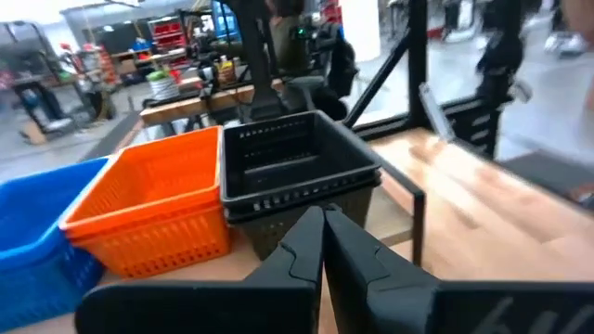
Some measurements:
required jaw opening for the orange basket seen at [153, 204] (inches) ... 4.3
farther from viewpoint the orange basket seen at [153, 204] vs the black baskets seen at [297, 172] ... black baskets
